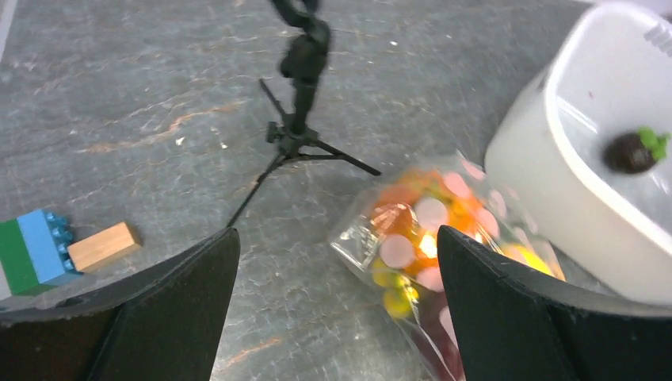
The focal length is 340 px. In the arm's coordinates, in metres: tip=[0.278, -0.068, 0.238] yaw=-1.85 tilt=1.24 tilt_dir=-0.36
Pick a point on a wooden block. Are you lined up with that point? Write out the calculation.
Wooden block: at (103, 246)
Going straight down, the gripper lands at: (290, 283)
Error right in the picture ≈ -0.174 m
Error up in the picture ≈ 0.028 m
Picture right, in the arm's axes = (cos(yaw), sin(yaw)) = (cos(-1.85), sin(-1.85)) = (-0.276, -0.961)
Picture up, in the arm's axes = (-sin(yaw), cos(yaw)) = (0.961, -0.276)
Move = error right × picture right + error up × picture up = -0.174 × (-0.276, -0.961) + 0.028 × (0.961, -0.276) = (0.075, 0.159) m
Target = tip + move = (0.278, -0.068) + (0.075, 0.159) = (0.353, 0.091) m
Distance to move = √(0.075² + 0.159²) = 0.176 m
Lined up (within 0.02 m)? 0.176 ≥ 0.02, so no
